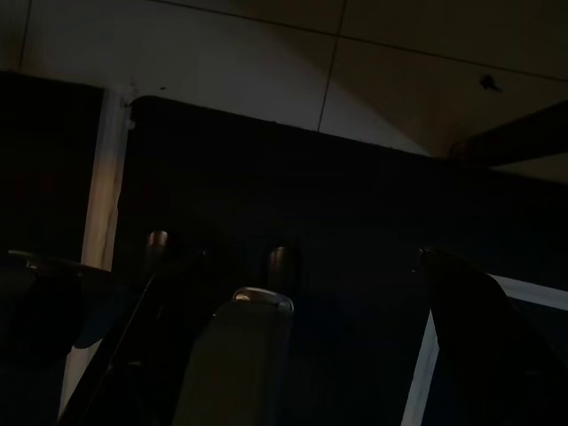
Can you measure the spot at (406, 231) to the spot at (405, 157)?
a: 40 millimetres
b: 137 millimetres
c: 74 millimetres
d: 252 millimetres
b
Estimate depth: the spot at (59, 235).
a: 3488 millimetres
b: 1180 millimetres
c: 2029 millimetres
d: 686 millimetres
d
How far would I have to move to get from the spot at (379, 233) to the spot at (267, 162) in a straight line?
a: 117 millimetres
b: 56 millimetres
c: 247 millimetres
c
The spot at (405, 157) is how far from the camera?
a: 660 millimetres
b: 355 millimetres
a
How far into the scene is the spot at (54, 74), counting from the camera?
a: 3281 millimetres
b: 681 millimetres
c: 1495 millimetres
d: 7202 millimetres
b
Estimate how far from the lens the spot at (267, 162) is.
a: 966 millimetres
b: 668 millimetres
b
